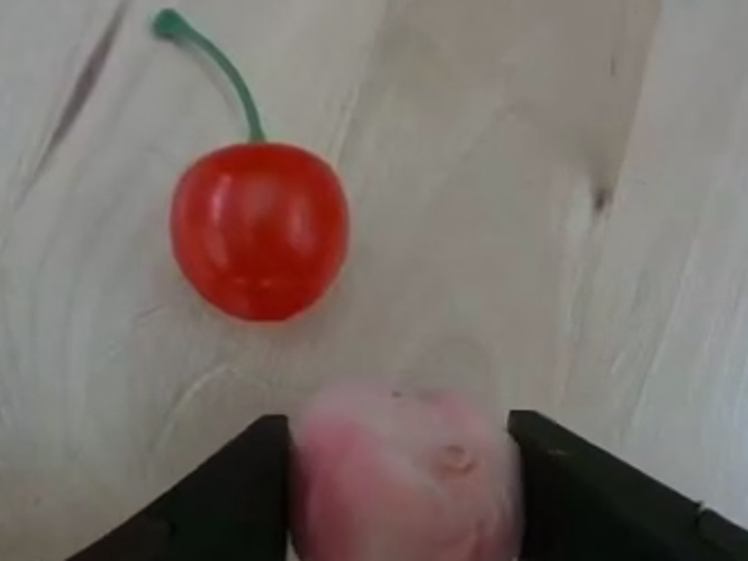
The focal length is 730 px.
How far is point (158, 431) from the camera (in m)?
0.11
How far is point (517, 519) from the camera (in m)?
0.09
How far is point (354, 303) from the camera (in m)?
0.12
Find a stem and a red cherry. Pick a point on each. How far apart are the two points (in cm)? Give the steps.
Stem: at (176, 30), depth ~ 11.9 cm
Red cherry: at (262, 210), depth ~ 10.0 cm
Gap across the image ~ 3.6 cm
Depth gap = 11.9 - 10.0 = 1.9 cm
Distance = sqrt(gap across the image**2 + depth gap**2) = sqrt(3.6**2 + 1.9**2) = 4.1 cm
